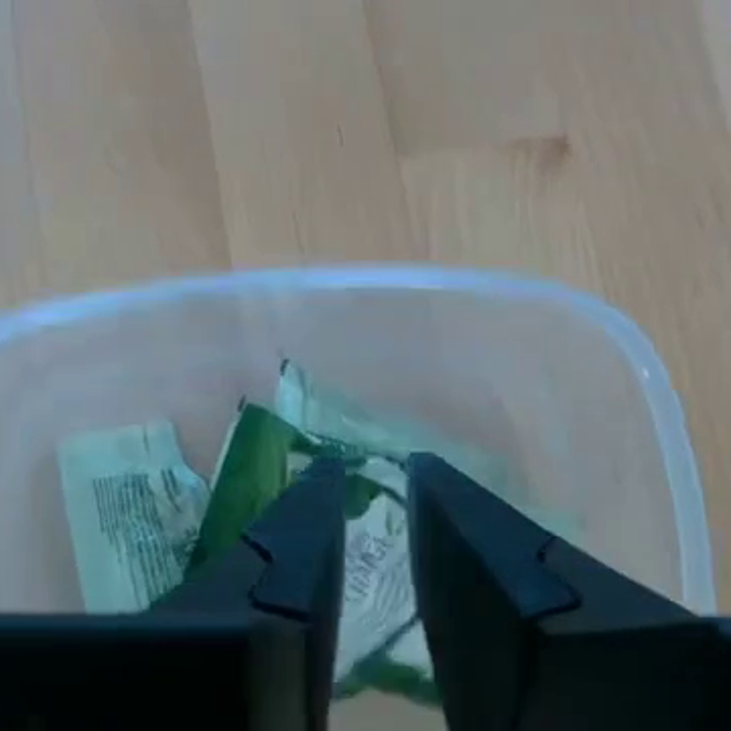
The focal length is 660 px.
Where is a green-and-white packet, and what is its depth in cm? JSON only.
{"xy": [130, 484], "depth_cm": 14.5}
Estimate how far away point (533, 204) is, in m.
0.175
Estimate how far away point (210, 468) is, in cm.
15.4
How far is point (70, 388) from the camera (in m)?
0.163
